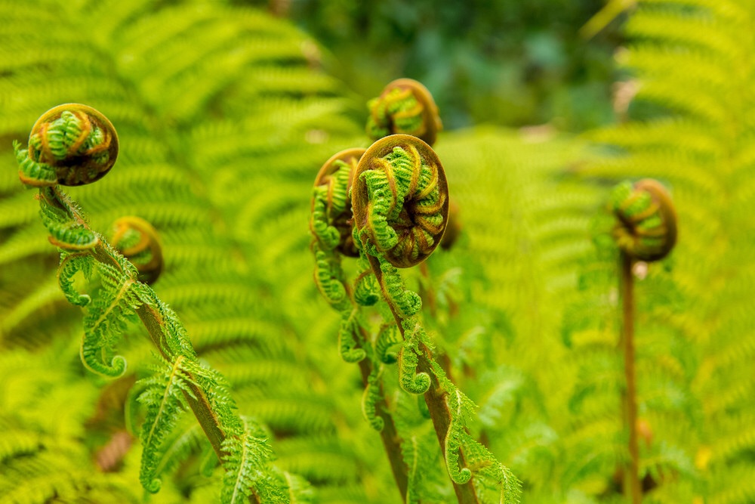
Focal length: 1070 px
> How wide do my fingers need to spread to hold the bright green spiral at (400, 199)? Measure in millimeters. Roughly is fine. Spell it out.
thirty-eight millimetres
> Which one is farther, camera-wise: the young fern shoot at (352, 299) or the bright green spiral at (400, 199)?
the young fern shoot
